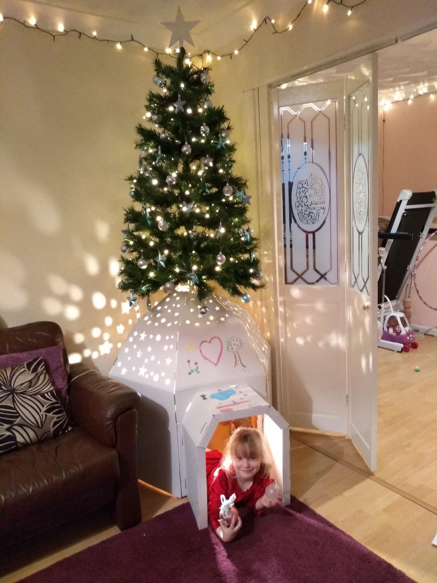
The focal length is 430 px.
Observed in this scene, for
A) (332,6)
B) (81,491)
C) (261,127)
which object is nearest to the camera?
(81,491)

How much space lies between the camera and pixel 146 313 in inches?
106

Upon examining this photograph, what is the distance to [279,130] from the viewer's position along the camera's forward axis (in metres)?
2.74

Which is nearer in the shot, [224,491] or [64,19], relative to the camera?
[224,491]

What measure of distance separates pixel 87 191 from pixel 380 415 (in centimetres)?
254

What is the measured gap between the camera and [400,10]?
2012 millimetres

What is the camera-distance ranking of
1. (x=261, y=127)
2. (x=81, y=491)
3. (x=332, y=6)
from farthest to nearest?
(x=261, y=127) > (x=332, y=6) > (x=81, y=491)

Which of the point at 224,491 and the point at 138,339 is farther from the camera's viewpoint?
the point at 138,339

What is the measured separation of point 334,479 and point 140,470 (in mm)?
1095

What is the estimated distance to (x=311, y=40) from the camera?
7.91ft

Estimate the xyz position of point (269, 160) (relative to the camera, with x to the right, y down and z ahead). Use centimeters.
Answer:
(32, -82, 273)

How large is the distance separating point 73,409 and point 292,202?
183 cm

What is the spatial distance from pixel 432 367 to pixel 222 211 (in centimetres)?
282

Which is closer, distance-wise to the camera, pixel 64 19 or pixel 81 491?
pixel 81 491

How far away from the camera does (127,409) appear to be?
81.4 inches

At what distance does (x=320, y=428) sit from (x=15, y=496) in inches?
76.2

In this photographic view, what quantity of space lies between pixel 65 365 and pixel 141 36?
2111mm

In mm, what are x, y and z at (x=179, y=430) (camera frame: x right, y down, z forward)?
(-204, 726, 2264)

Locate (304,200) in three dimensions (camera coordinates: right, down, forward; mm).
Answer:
(556, -589, 2812)

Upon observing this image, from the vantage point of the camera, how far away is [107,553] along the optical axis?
1.95 metres

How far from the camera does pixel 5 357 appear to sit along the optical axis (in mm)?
2260

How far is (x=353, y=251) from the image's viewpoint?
8.78 feet

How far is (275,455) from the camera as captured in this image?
224 centimetres
